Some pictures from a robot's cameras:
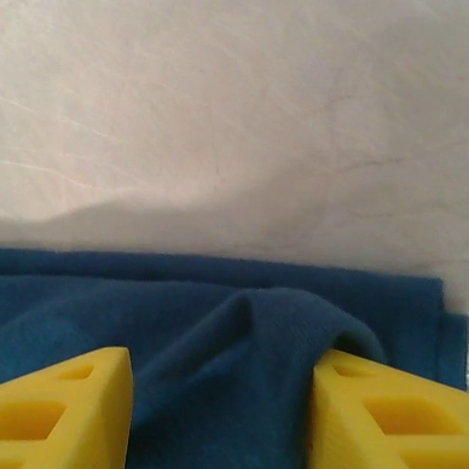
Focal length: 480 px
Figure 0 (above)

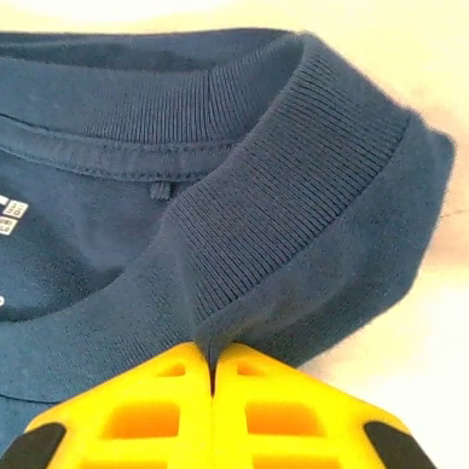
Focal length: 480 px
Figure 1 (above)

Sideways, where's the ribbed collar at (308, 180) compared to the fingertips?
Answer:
2.0 cm to the right
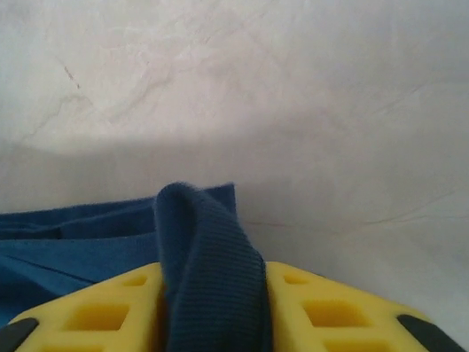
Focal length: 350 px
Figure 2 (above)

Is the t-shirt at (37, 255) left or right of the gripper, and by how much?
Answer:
7.7 cm to the left
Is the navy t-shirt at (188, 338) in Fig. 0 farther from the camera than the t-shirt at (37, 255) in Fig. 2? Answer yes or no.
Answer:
No
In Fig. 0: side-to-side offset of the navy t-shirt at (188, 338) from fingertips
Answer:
0.5 cm to the left
